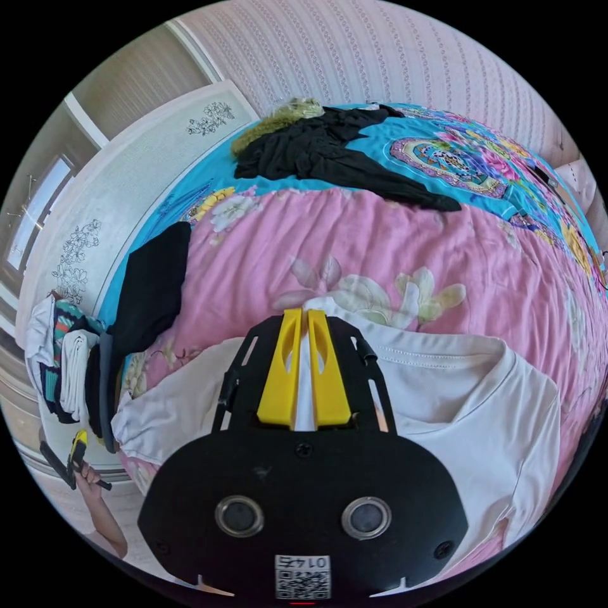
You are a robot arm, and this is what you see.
The photo places the spot at [440, 308] at a depth of 18.8 cm.
The photo places the spot at [400, 275] at a depth of 22.0 cm.
The photo places the spot at [291, 225] at a depth of 31.7 cm.
The photo places the spot at [323, 261] at a depth of 26.3 cm.
The photo places the spot at [273, 208] at a depth of 35.5 cm.
The photo places the spot at [144, 320] at a depth of 28.9 cm.
Measured in 3D, the distance from the spot at [400, 275] to the spot at [144, 320] is 47.8 cm.
